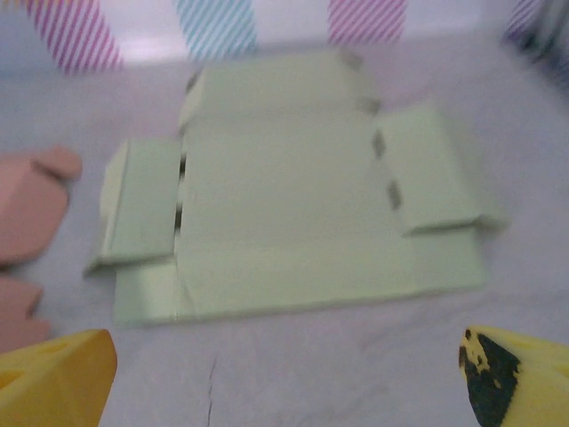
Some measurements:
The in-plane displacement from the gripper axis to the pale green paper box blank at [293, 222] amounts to 0.3 inches to the right and 1.3 inches down.
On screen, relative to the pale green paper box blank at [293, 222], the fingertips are lower.
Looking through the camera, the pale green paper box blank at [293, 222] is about 8.9 inches away.
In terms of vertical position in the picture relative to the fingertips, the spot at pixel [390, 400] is further down.
